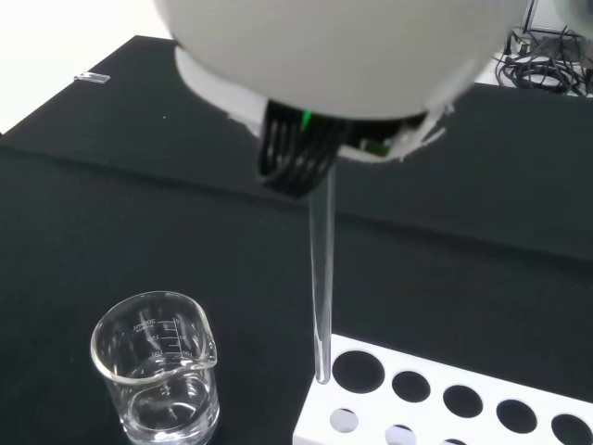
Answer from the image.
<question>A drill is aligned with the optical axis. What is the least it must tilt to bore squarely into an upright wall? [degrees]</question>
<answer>40</answer>
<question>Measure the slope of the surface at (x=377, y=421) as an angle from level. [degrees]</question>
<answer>3</answer>
